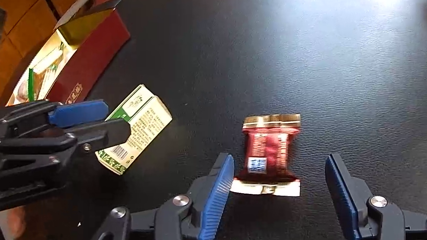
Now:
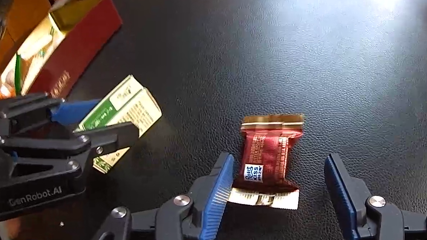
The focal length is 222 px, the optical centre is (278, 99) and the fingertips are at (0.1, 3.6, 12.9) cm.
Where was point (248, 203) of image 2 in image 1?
[253, 193]
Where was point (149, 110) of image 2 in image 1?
[159, 116]
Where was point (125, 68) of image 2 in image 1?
[135, 78]
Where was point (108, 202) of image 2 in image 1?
[114, 203]
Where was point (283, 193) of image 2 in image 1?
[284, 182]
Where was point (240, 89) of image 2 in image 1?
[242, 90]
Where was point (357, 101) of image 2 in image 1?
[353, 97]
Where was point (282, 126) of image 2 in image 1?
[281, 124]
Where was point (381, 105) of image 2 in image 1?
[376, 100]
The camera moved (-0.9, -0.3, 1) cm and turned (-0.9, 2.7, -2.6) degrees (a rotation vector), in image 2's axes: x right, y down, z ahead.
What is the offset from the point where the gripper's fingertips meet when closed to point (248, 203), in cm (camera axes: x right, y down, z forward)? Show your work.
Match in image 1: (253, 193)
Lens distortion: large, but it mostly cancels out here
Without the rotation = (253, 193) rotated by (0.9, -2.7, 2.6) degrees = (238, 188)
Shift in y = 188 - 203 = -15 px
Pixels from centre = 188 - 99 = 89 px
Depth = (focal length * move down - pixels from centre * move ahead) / shift = (222 * (-0.3) - 89 * 1) / (-15) = (-66.6 - 89) / (-15) = -155.6 / (-15) = 10.4 cm
Right of the camera ~ -1.5 cm
Down from the camera ~ 5.3 cm
From the fingertips = (right, down, depth) - fingertips = (-1.5, 5.3, 10.4) - (0.1, 3.6, 12.9) = (-1.6, 1.7, -2.5) cm
If I closed now, would that point be between the fingertips? maybe
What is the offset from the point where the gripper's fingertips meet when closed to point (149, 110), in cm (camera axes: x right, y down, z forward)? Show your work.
Match in image 1: (159, 116)
Lens distortion: too large to triangulate
Depth by eye ~ 15.1 cm
Right of the camera ~ -10.0 cm
Down from the camera ~ 0.8 cm
From the fingertips = (right, down, depth) - fingertips = (-10.0, 0.8, 15.1) - (0.1, 3.6, 12.9) = (-10.1, -2.8, 2.2) cm
If I closed now, would that point be between the fingertips? no
